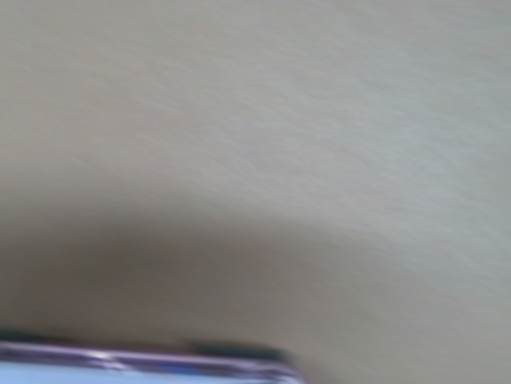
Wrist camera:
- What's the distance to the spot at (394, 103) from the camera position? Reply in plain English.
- The spot at (394, 103) sits about 14.4 cm away.
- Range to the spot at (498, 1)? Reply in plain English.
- Looks like 14.6 cm.
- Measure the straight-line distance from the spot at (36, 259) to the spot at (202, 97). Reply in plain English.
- Somewhere around 5.0 cm.
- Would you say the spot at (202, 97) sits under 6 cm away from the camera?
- no
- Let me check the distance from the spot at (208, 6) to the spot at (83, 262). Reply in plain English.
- Roughly 6.0 cm in a straight line.
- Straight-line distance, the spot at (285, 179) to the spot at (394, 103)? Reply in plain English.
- ~2.7 cm
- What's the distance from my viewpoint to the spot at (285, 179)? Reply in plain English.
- Looks like 14.2 cm.
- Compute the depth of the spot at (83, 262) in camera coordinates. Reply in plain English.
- It's about 13.8 cm away.
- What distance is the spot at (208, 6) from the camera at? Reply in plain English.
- Roughly 14.2 cm from the viewpoint.
